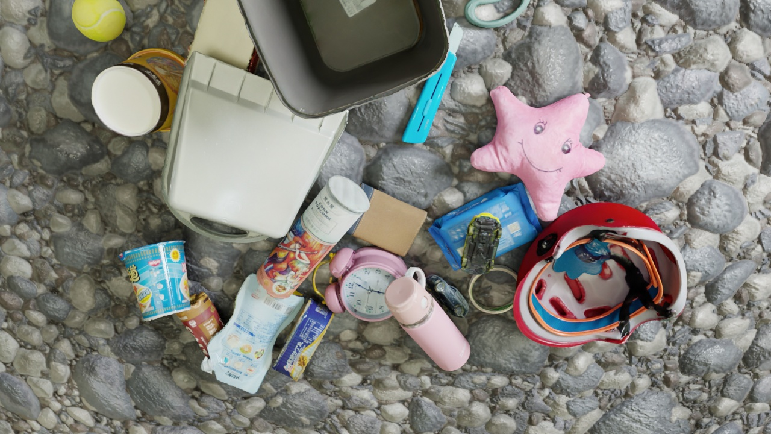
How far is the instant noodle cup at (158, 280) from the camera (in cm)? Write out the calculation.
Edge pixels: (150, 244), (170, 315)
Real span across the line of sight ≈ 11.5 cm
Apparent span = √((170 − 150)² + (315 − 244)²) = 74 px
Focal length ≈ 550 px
Distance from the camera = focal length × real span ÷ apparent span = 550 × 11.5 ÷ 74 = 85.5 cm
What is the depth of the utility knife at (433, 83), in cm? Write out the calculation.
Edge pixels: (458, 23), (411, 144)
Real span across the line of sight ≈ 18.4 cm
Apparent span = √((458 − 411)² + (144 − 23)²) = 130 px
Distance from the camera = focal length × real span ÷ apparent span = 550 × 18.4 ÷ 130 = 77.8 cm
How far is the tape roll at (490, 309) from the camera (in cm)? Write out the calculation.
Edge pixels: (494, 264), (494, 314)
Real span across the line of sight ≈ 8.1 cm
Apparent span = 314 − 264 = 50 px
Distance from the camera = focal length × real span ÷ apparent span = 550 × 8.1 ÷ 50 = 89.1 cm
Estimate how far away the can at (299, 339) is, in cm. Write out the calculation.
Edge pixels: (322, 303), (284, 375)
Real span across the line of sight ≈ 13.5 cm
Apparent span = √((322 − 284)² + (375 − 303)²) = 81 px
Distance from the camera = focal length × real span ÷ apparent span = 550 × 13.5 ÷ 81 = 91.7 cm
